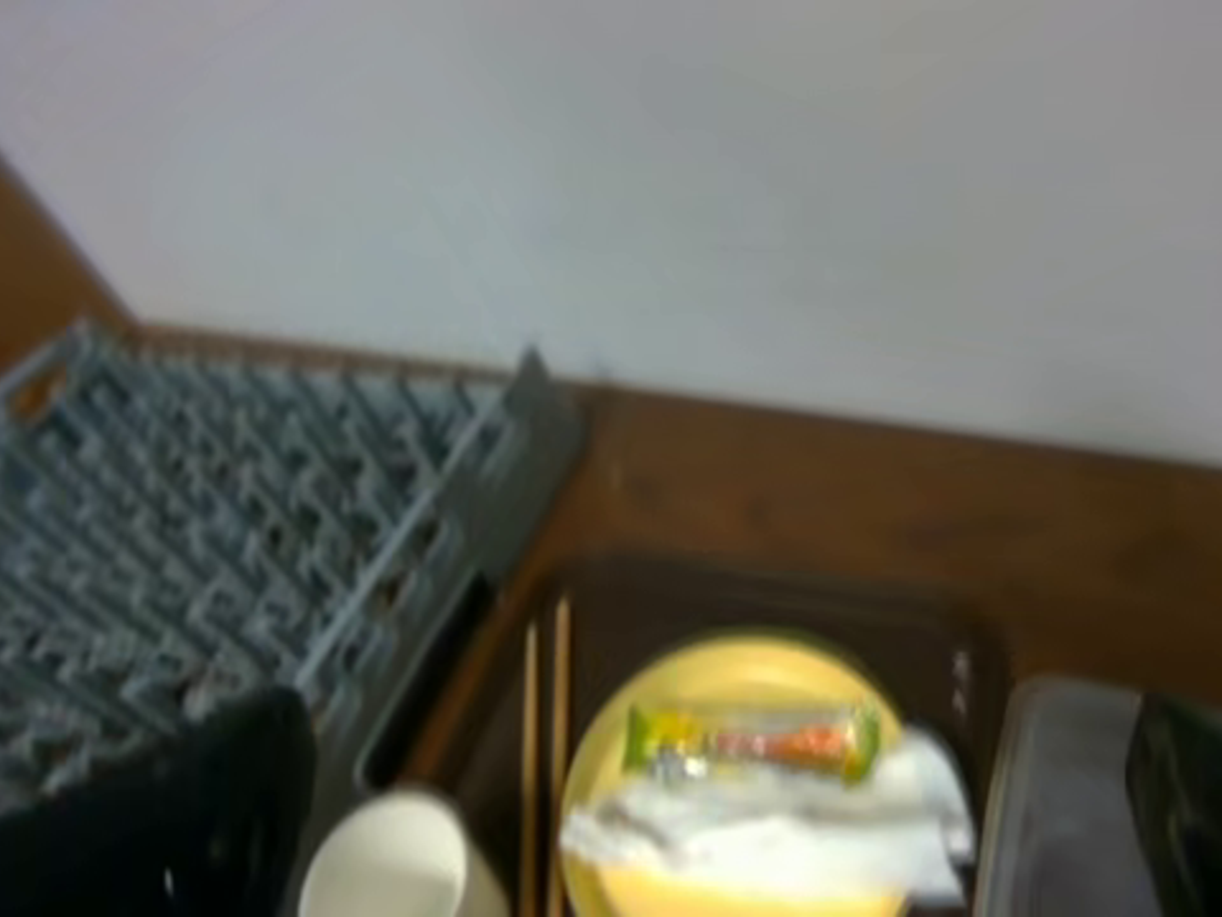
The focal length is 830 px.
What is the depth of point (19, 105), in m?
0.761
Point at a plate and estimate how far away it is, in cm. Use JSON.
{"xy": [772, 671], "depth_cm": 48.1}
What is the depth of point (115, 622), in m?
0.595
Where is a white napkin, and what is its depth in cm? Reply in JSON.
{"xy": [765, 831], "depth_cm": 40.5}
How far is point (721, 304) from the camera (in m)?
0.613
